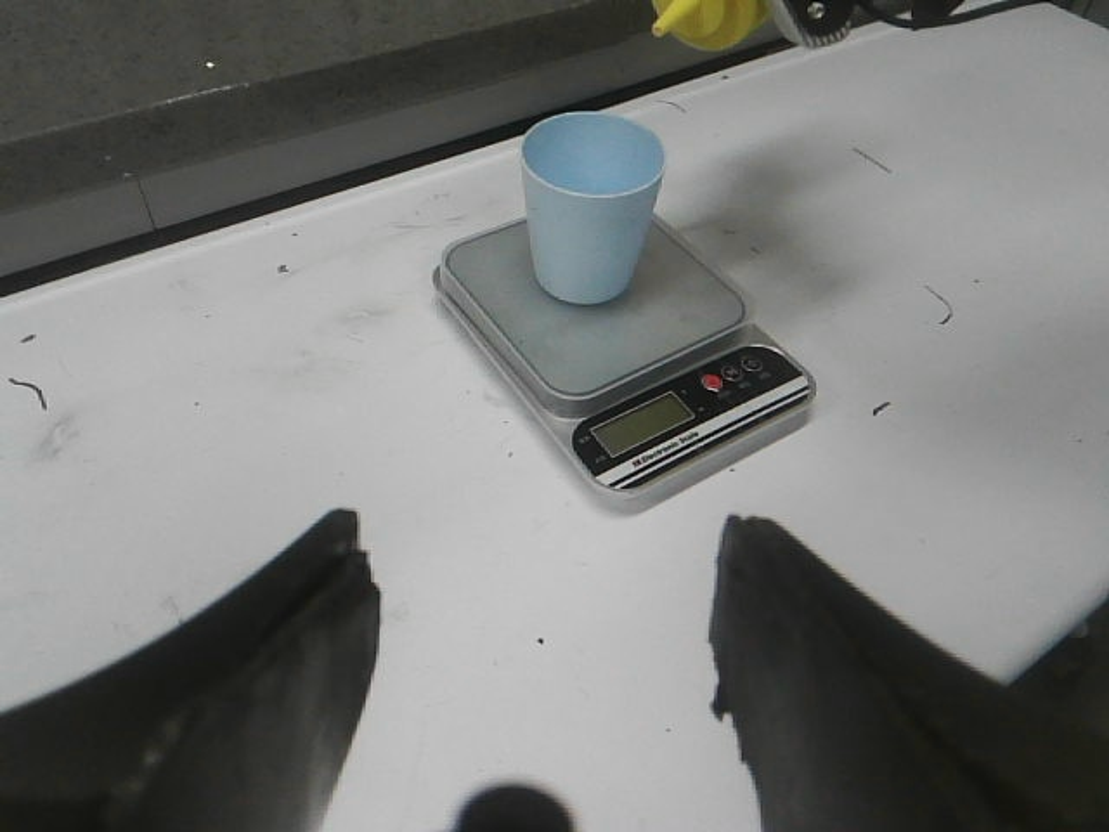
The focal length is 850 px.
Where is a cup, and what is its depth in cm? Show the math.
Position in the image: (591, 163)
Opposite edges: (592, 113), (592, 302)
Span in the image = 302 - 113 = 189 px
Actual span ≈ 10.0 cm
Distance = focal length * actual span / span in the image = 850 * 10.0 / 189 = 45.0 cm
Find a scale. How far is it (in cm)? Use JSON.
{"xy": [655, 385], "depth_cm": 45.7}
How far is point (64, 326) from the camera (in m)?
0.50
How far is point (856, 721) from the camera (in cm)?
7.4
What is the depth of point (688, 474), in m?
0.43
